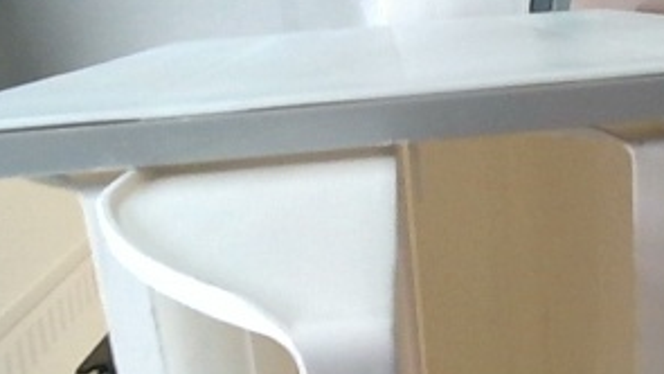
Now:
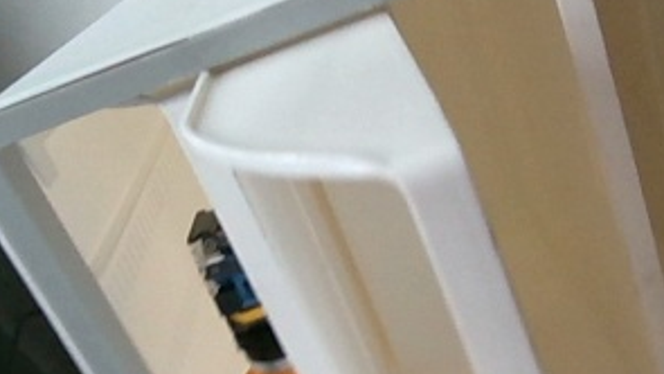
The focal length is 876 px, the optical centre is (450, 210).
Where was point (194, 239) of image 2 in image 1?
[86, 371]
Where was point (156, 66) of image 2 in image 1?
[87, 143]
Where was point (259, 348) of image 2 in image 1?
out of view
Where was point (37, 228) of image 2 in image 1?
out of view
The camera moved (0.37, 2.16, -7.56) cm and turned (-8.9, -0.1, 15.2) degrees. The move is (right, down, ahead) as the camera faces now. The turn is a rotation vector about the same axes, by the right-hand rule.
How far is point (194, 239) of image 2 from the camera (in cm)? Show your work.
In image 1: (86, 371)
Lens distortion: small
With the camera's turn undone = (86, 371) rotated by (8.9, 0.1, -15.2) degrees = (132, 321)
Shift in y = 321 - 239 = 82 px
Pixels from centre = 321 - 210 = 111 px
Depth = (focal length * move down - pixels from centre * move ahead) / shift = (876 * 2.16 - 111 * (-7.56)) / 82 = (1892.16 - (-839.16)) / 82 = 2731.32 / 82 = 33.3 cm
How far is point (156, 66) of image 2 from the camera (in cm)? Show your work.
In image 1: (87, 143)
Lens distortion: small
With the camera's turn undone = (87, 143) rotated by (8.9, 0.1, -15.2) degrees = (60, 105)
Shift in x = 60 - 156 = -96 px
Pixels from centre = 60 - 450 = -390 px
Depth = (focal length * move right - pixels from centre * move ahead) / shift = (876 * 0.37 - (-390) * (-7.56)) / (-96) = (324.12 - 2948.4) / (-96) = -2624.28 / (-96) = 27.3 cm
